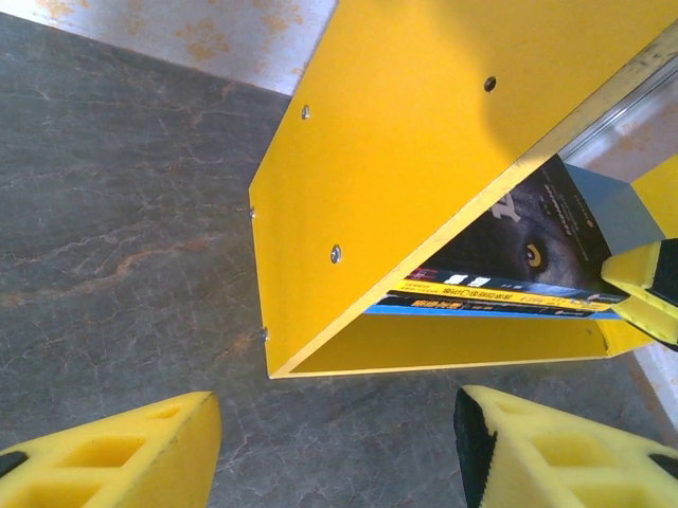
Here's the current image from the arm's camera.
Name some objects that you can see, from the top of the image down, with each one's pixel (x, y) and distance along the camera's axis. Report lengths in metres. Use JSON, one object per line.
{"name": "yellow shelf", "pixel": [406, 122], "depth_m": 0.208}
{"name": "yellow book", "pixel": [408, 286], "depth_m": 0.231}

